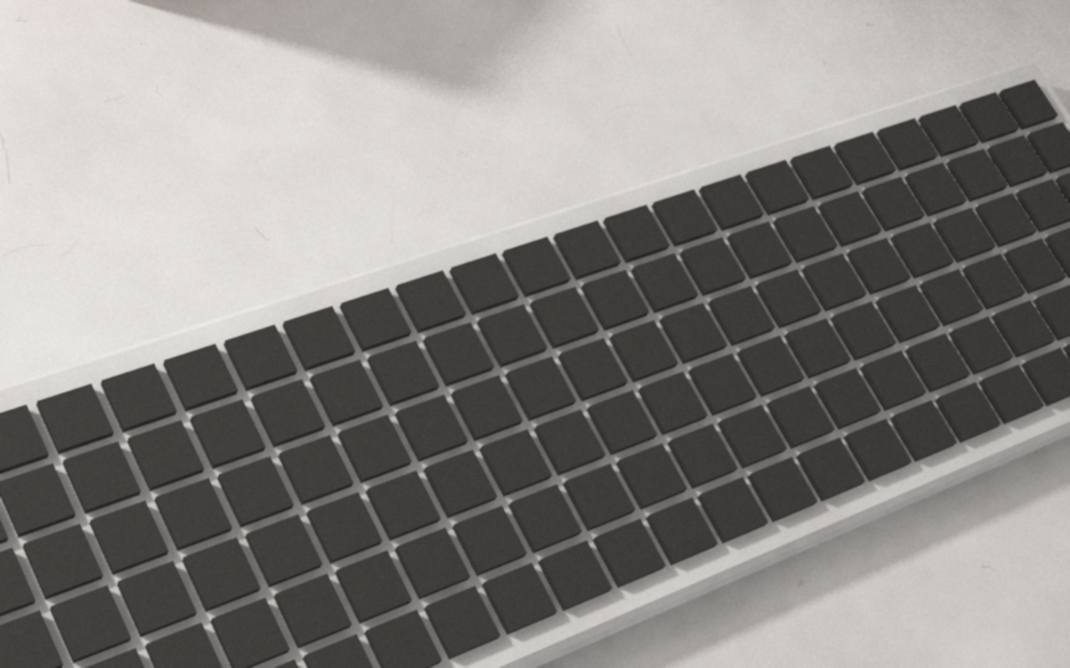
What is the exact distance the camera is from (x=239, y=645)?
0.55 metres

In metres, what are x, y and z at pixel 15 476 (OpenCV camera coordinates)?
(-0.140, 0.038, 0.553)

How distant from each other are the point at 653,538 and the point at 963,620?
10.9 centimetres

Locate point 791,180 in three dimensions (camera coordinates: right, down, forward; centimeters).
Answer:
(8.5, -5.1, 68.1)

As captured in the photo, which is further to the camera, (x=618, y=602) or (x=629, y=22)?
(x=629, y=22)

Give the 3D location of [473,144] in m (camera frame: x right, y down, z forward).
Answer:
(-0.020, -0.062, 0.670)

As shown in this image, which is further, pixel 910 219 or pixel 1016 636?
pixel 910 219

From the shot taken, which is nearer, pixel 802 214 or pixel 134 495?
pixel 134 495

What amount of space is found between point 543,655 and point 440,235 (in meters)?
0.14

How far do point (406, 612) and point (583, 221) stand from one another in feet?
0.49

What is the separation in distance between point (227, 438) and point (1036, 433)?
0.27 metres

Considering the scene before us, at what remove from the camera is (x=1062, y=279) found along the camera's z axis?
0.70m

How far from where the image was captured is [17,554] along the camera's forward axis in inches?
21.49

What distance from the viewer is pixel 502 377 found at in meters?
0.62

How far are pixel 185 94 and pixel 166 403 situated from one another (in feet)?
0.39

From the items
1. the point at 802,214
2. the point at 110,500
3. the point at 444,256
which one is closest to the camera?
the point at 110,500

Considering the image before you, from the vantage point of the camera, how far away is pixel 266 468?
1.888 ft

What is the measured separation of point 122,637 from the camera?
0.54 m

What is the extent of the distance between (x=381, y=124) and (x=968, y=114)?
210 mm

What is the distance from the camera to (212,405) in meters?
0.58

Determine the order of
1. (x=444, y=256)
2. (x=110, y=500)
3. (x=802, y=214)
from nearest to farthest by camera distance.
1. (x=110, y=500)
2. (x=444, y=256)
3. (x=802, y=214)

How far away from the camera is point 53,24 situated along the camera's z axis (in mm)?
644

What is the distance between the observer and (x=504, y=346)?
617 millimetres
